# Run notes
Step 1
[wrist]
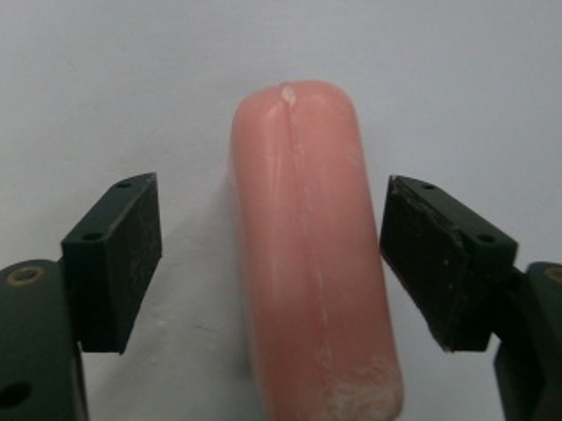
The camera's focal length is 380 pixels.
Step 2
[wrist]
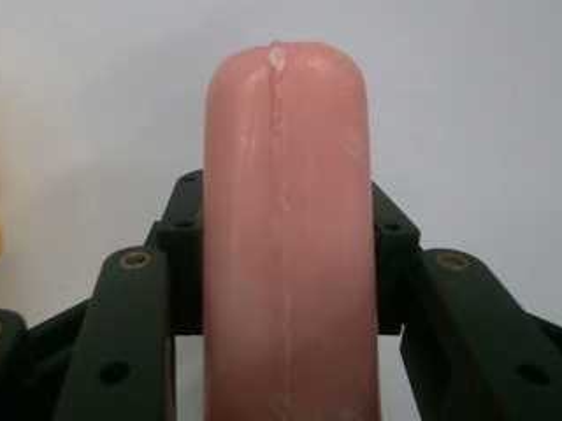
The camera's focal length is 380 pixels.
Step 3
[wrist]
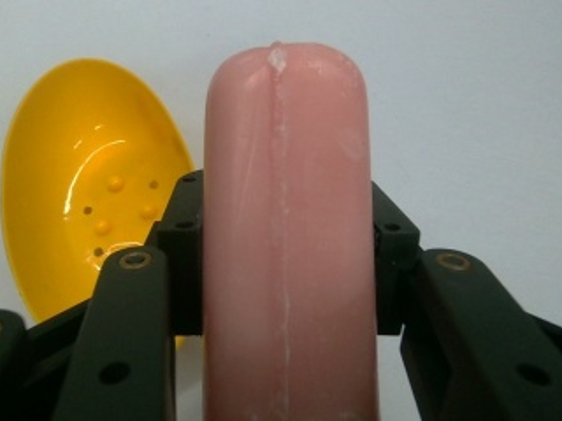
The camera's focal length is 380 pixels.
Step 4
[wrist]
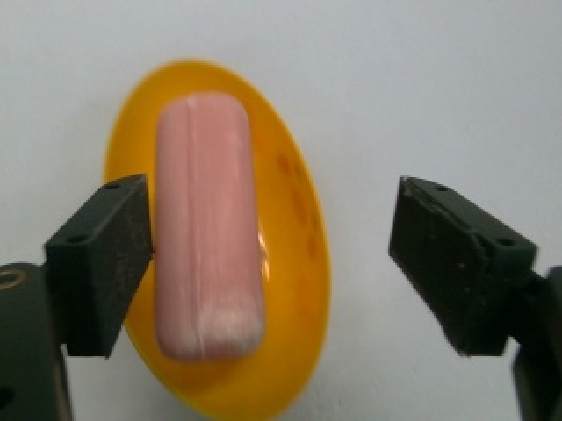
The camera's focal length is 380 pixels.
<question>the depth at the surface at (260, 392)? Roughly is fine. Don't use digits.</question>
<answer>twelve centimetres</answer>
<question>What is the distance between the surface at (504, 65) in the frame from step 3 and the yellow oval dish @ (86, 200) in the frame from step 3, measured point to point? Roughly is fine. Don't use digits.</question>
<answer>twenty-five centimetres</answer>
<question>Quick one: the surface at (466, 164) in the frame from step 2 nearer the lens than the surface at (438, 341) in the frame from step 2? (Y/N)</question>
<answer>N</answer>
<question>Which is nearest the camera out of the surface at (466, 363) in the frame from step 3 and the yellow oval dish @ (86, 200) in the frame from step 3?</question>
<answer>the surface at (466, 363) in the frame from step 3</answer>
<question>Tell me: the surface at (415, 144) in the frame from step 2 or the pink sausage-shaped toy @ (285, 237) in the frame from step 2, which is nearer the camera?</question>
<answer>the pink sausage-shaped toy @ (285, 237) in the frame from step 2</answer>
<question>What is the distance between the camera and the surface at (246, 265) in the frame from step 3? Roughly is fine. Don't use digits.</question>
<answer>seven centimetres</answer>
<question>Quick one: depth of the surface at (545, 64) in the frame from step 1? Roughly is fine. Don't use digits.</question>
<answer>sixteen centimetres</answer>
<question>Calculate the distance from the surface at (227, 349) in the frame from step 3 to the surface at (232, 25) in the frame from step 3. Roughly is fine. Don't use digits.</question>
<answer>twenty-two centimetres</answer>
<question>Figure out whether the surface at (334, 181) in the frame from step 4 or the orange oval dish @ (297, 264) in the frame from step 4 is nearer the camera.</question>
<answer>the orange oval dish @ (297, 264) in the frame from step 4</answer>
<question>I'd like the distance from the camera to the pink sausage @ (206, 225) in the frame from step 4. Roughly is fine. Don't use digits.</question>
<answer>ten centimetres</answer>
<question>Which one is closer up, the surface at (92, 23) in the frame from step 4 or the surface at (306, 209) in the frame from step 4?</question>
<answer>the surface at (306, 209) in the frame from step 4</answer>
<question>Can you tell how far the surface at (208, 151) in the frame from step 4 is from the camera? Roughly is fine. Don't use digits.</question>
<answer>eleven centimetres</answer>
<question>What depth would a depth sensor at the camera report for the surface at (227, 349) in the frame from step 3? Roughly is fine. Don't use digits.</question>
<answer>seven centimetres</answer>
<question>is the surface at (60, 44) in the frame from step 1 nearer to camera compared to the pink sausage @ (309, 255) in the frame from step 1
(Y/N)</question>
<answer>N</answer>
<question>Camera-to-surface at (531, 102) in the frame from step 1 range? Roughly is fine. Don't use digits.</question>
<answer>fifteen centimetres</answer>
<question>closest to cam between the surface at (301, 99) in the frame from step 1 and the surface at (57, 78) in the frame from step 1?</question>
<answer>the surface at (301, 99) in the frame from step 1</answer>
